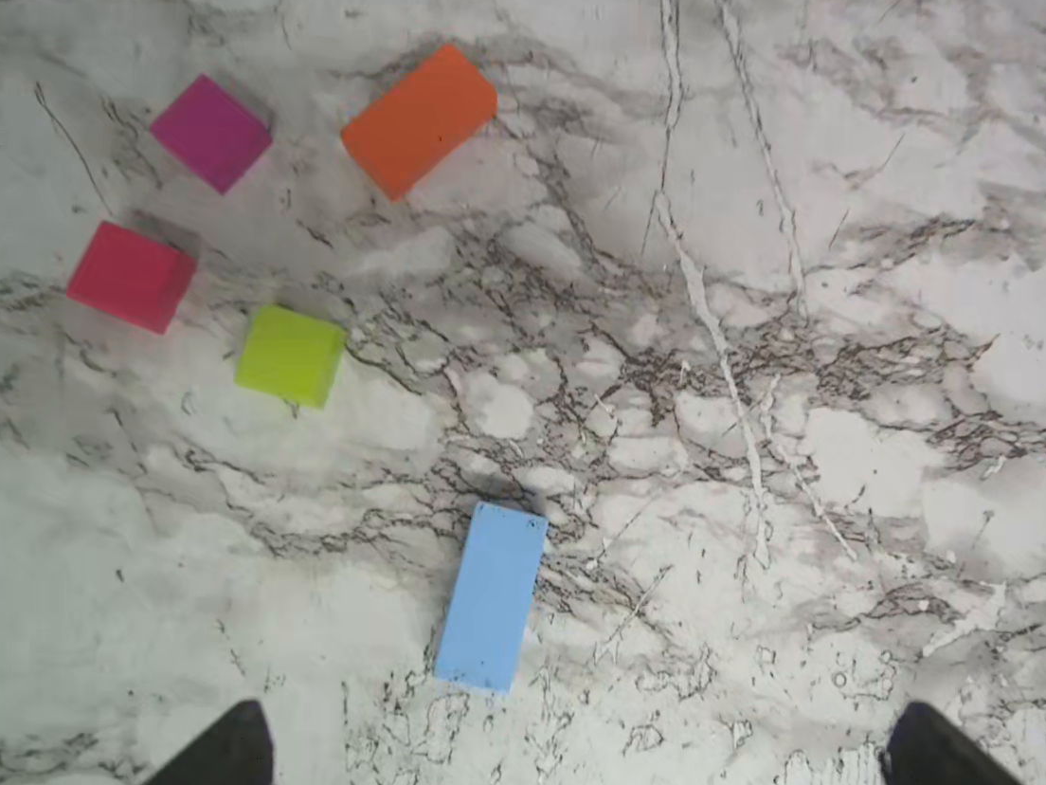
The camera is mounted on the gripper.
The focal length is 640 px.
To set a cup down right next to the magenta block at (207,130), which side of the image should it go on, right or left?
Options: left | right
Answer: left
To push the light blue block at (491,600) away from the magenta block at (207,130), which side of the light blue block at (491,600) does my hand go on, right or left, from the camera's view?
Options: left | right
Answer: left
Trimming the picture from its right side, which would disappear sooner: the yellow-green block at (296,347) or the light blue block at (491,600)?
Options: the yellow-green block | the light blue block
Answer: the light blue block
If the photo is cropped starting at the lower edge, would the yellow-green block at (296,347) be removed before the light blue block at (491,600)?
Options: no | yes
Answer: no
